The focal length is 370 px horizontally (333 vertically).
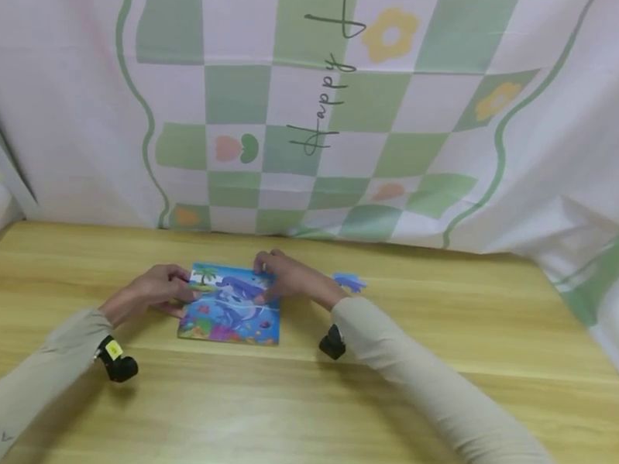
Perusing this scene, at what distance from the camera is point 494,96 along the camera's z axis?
0.523 metres

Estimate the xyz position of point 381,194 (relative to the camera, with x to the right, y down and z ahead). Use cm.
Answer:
(11.4, -6.8, 63.6)

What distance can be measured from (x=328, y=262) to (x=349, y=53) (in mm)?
383

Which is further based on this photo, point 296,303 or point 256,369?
point 296,303

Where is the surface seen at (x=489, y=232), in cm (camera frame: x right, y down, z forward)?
(29.7, 0.0, 69.9)

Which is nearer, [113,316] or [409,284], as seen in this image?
[113,316]

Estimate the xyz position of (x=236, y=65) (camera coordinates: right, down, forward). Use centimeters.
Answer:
(-9.0, -22.9, 44.5)

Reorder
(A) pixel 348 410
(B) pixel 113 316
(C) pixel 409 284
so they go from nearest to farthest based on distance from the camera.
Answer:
(B) pixel 113 316 < (A) pixel 348 410 < (C) pixel 409 284

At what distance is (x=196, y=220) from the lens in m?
0.664

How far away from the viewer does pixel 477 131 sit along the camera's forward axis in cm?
56.9

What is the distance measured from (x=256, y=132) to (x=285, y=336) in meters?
0.333

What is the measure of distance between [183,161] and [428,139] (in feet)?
1.168

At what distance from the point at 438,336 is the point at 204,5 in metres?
0.585

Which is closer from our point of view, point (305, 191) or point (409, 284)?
point (305, 191)

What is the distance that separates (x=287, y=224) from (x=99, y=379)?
1.338 ft

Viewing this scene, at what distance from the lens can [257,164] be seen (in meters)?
0.562

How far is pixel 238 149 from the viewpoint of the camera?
0.538 metres

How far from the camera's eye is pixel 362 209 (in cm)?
68.4

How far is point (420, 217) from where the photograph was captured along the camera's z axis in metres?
0.660

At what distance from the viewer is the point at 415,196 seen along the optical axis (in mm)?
651

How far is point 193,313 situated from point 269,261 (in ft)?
0.490

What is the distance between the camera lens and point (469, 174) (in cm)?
61.1

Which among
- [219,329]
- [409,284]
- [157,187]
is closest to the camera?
[219,329]
